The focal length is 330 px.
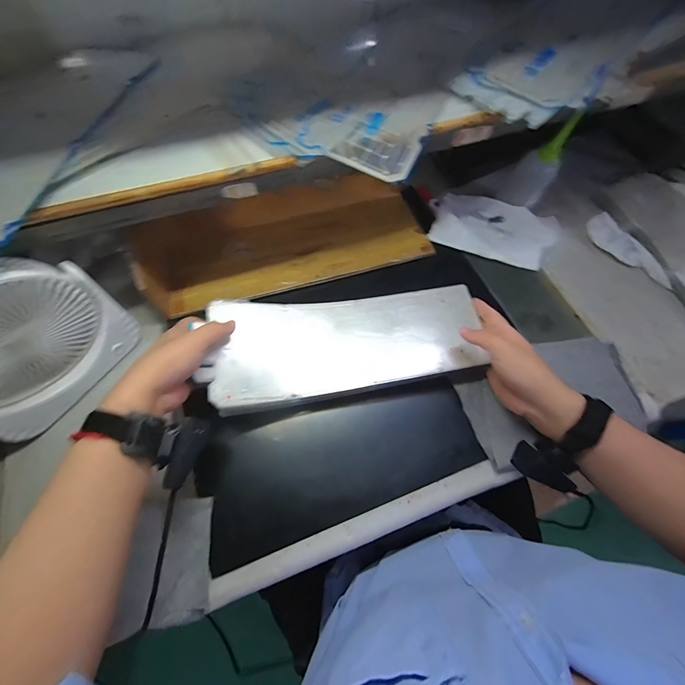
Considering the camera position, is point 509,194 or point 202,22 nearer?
point 202,22

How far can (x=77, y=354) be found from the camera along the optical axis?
1.386 ft

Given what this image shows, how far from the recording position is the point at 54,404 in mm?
418

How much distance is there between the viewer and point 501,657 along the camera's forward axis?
0.207 meters

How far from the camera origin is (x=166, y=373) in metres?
0.322

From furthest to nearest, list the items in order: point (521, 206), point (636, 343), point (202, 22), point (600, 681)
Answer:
point (521, 206) > point (636, 343) > point (202, 22) > point (600, 681)

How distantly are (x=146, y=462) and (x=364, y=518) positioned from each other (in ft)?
0.776

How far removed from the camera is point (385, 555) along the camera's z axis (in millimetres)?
418

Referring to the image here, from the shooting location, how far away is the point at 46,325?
35.7 cm

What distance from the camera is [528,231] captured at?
589 millimetres

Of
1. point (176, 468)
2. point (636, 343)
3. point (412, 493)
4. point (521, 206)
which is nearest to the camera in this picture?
point (176, 468)

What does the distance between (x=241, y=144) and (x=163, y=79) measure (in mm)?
142

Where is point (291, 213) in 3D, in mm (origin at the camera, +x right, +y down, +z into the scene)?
(-91, -231, 584)

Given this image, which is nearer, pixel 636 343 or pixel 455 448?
pixel 455 448

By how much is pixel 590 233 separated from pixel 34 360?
2.844ft

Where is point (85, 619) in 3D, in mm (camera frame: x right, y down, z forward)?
(-182, 197, 231)

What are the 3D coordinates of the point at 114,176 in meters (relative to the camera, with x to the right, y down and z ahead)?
(-0.229, -0.167, 0.327)

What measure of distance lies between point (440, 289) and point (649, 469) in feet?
1.003

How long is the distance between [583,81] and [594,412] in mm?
384

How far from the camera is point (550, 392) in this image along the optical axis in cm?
35.9

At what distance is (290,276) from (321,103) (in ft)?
0.751

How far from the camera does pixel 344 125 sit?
0.364m

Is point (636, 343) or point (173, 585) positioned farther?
point (636, 343)
